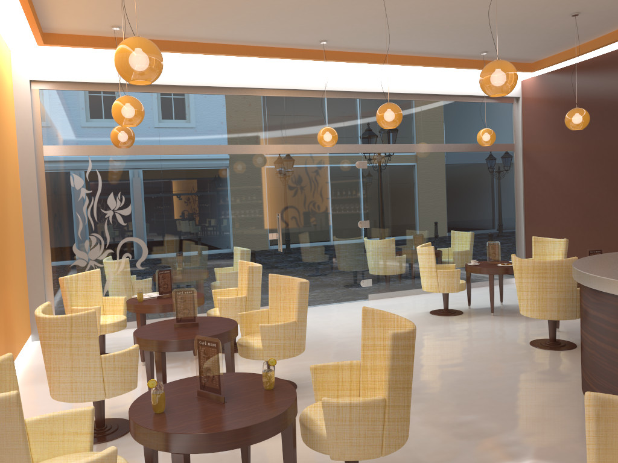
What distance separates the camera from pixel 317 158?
869 centimetres

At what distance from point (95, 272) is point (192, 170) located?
2235mm

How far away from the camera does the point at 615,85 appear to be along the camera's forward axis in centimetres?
812

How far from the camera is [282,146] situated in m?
8.46

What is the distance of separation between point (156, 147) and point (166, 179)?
0.49m

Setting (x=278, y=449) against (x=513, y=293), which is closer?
(x=278, y=449)

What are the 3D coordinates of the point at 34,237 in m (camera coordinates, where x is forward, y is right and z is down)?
(7.19, -3.69, 0.08)

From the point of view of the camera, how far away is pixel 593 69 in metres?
8.49

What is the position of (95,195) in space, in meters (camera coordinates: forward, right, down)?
(7.52, -3.01, -0.50)

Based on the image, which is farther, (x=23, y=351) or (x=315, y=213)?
(x=315, y=213)

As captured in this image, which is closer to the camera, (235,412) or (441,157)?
(235,412)

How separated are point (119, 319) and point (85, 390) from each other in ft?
7.85

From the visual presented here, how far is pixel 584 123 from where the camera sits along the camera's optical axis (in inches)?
272

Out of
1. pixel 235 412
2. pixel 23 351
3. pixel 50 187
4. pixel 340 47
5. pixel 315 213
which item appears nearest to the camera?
pixel 235 412

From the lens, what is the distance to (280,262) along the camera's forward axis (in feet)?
28.0

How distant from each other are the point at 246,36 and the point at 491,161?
5.17 metres

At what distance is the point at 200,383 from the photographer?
2.87 m

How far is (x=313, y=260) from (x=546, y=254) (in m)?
3.63

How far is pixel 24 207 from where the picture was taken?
7134 mm

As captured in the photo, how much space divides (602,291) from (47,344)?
12.9 feet

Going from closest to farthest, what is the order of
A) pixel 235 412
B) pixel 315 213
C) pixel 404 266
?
pixel 235 412 → pixel 315 213 → pixel 404 266

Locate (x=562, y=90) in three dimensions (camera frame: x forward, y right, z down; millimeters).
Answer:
(9100, 4315, -2396)

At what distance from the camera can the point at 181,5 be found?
6058 mm
